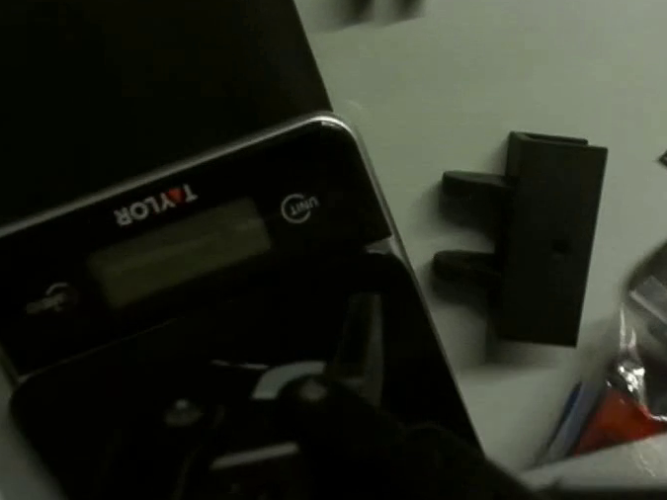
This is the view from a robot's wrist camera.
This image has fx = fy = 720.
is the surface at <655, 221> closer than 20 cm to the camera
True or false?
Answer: false
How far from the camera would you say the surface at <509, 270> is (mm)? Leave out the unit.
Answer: 264
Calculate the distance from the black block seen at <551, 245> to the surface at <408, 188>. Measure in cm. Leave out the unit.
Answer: 6
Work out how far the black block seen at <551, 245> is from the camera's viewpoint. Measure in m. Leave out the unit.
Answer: 0.26
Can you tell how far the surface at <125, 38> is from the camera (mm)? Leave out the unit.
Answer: 258
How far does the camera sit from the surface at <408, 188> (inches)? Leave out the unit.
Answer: 12
